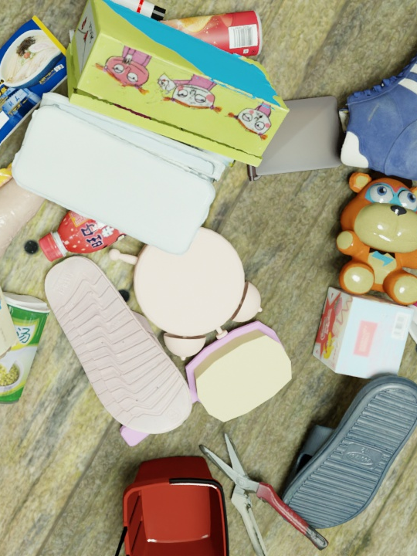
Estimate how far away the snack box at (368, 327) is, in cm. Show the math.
Edge pixels: (318, 326), (404, 347)
True size across the line of sight ≈ 10.9 cm
Size in the image = √((404 - 318)² + (347 - 326)²) = 89 px
Focal length ≈ 710 px
Distance = focal length × true size / size in the image = 710 × 10.9 / 89 = 87.0 cm
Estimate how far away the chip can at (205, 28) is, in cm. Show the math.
Edge pixels: (162, 23), (261, 23)
True size across the line of sight ≈ 11.4 cm
Size in the image = 261 - 162 = 99 px
Distance = focal length × true size / size in the image = 710 × 11.4 / 99 = 81.8 cm
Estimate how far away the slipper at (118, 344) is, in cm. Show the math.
Edge pixels: (55, 264), (174, 429)
True size across the line of sight ≈ 24.4 cm
Size in the image = √((174 - 55)² + (429 - 264)²) = 203 px
Distance = focal length × true size / size in the image = 710 × 24.4 / 203 = 85.3 cm
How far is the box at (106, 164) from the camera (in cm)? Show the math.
Edge pixels: (23, 138), (209, 209)
True size across the line of sight ≈ 21.8 cm
Size in the image = √((209 - 23)² + (209 - 138)²) = 199 px
Distance = focal length × true size / size in the image = 710 × 21.8 / 199 = 77.8 cm
